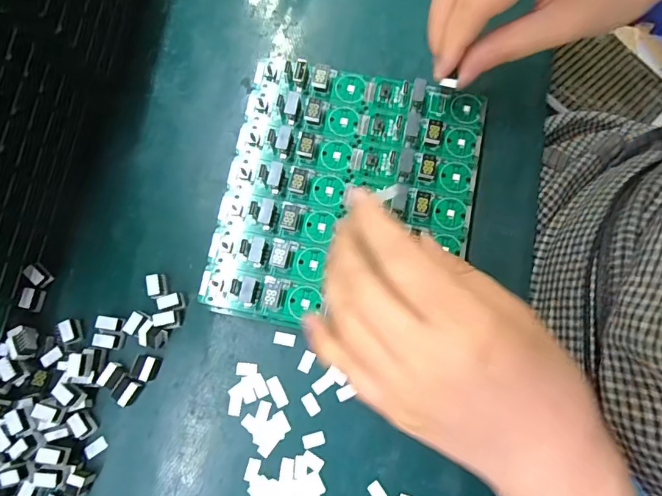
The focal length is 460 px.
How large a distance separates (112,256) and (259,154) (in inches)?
4.17

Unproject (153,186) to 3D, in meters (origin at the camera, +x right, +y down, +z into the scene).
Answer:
(-0.108, -0.038, 0.280)

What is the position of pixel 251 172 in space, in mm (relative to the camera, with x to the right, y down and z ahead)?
(-45, -43, 263)

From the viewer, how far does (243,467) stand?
0.245 meters

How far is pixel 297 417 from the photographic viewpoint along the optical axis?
250 millimetres

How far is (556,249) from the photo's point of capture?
13.75 inches

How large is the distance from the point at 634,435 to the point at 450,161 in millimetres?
169

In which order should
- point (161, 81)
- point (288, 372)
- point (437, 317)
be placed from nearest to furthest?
point (437, 317), point (288, 372), point (161, 81)

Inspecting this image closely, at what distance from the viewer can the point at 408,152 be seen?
10.39 inches

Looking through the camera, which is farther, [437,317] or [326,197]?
[326,197]

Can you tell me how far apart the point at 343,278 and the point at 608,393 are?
0.533 feet

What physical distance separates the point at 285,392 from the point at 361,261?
0.104 metres

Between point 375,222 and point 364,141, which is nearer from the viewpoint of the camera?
point 375,222

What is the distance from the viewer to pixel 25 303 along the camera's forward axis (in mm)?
253

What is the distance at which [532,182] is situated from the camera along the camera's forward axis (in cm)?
28.3

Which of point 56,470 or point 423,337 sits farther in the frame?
point 56,470

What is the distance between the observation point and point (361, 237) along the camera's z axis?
191 mm

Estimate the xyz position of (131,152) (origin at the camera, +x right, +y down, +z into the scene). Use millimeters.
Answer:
(-123, -59, 283)

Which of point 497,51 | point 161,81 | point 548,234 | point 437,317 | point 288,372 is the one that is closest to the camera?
point 437,317

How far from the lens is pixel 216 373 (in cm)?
25.5

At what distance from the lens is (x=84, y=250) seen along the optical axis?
272 millimetres

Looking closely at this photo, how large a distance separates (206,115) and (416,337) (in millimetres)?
198

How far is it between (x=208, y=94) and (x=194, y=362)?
16.6cm
